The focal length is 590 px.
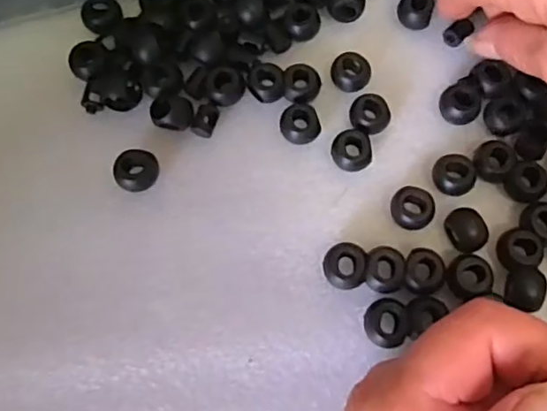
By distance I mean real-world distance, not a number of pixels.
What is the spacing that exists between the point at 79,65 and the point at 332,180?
5.53 inches

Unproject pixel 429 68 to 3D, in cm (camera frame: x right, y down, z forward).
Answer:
(7.8, -6.9, 28.3)

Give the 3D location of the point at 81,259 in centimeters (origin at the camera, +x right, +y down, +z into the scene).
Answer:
(-8.5, 2.3, 27.7)

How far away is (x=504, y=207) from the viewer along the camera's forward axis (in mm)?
261

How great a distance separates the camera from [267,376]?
0.819ft

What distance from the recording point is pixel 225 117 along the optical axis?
281 millimetres

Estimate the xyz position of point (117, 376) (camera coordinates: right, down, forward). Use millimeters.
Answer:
(-63, 69, 257)

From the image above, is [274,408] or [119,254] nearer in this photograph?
[274,408]

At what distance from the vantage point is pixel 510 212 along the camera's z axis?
259 millimetres

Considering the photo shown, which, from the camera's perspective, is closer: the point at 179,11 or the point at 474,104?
the point at 474,104

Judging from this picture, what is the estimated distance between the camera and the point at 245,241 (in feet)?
0.88

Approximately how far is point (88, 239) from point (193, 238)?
0.160 feet

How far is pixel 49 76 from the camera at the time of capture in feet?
0.97

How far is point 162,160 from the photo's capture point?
10.91 inches

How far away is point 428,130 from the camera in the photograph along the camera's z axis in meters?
0.27

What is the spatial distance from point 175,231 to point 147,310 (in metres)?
0.04

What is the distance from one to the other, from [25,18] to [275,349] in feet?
0.70

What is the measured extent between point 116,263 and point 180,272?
30mm

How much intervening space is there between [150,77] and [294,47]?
7.3 cm

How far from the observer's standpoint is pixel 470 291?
244 millimetres
